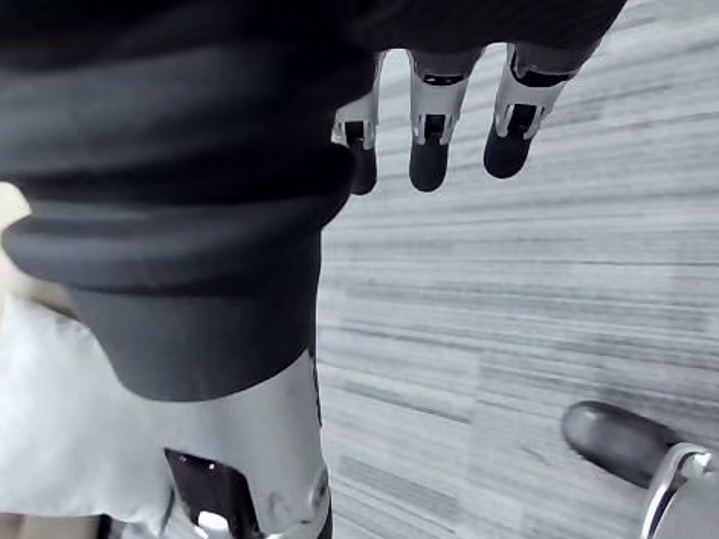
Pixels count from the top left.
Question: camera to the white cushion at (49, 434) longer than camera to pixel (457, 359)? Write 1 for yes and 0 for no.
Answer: 1

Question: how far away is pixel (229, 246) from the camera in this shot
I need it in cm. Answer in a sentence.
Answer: In camera coordinates, pixel (229, 246) has a depth of 5.3 centimeters.

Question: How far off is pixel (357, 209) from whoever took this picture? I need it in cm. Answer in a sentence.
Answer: Pixel (357, 209) appears at a camera distance of 87.6 centimeters.

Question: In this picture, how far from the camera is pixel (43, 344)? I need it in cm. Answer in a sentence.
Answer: From where the picture was taken, pixel (43, 344) is about 89.3 centimeters away.

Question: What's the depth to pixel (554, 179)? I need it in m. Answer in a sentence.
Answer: Pixel (554, 179) sits 0.642 meters from the camera.

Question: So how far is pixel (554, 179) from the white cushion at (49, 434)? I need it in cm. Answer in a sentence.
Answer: distance from pixel (554, 179) to the white cushion at (49, 434) is roughly 98.4 centimeters

